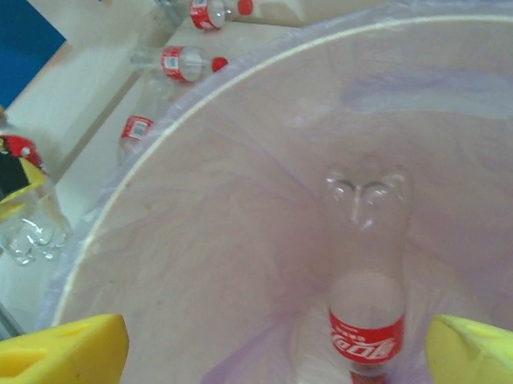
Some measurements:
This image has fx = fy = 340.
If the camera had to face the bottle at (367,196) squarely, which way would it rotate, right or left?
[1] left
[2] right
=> 2
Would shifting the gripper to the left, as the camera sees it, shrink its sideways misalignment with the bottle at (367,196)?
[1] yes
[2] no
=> 2
